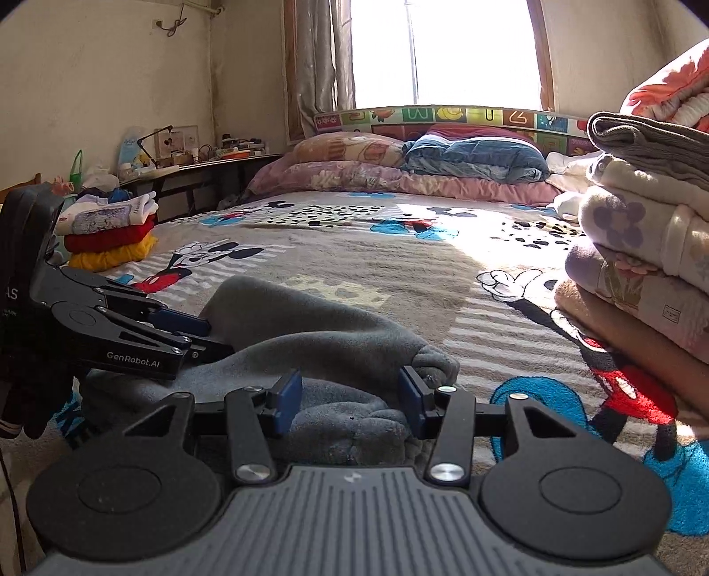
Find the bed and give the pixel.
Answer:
(355, 248)

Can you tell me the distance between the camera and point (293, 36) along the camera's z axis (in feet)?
4.823

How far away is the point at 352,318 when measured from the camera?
0.580 ft

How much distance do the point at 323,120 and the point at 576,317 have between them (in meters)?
1.702

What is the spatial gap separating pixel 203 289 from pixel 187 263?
15.3 cm

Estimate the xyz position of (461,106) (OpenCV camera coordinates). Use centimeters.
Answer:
(51.4, -90.3, 129.9)

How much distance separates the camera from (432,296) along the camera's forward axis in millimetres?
345

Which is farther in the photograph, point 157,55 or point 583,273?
point 157,55

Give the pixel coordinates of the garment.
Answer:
(319, 337)

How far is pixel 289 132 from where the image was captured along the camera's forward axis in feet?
5.913

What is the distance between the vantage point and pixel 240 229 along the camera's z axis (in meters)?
0.734

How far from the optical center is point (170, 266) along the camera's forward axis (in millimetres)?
508

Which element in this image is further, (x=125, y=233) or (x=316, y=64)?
(x=316, y=64)

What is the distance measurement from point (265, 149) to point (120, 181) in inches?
36.24

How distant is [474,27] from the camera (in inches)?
43.91

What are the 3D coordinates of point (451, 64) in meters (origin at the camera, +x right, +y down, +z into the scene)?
(0.489, -1.143, 1.266)

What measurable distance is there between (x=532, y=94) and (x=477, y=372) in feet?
5.114

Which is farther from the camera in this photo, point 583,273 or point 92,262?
point 92,262

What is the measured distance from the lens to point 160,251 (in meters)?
0.628
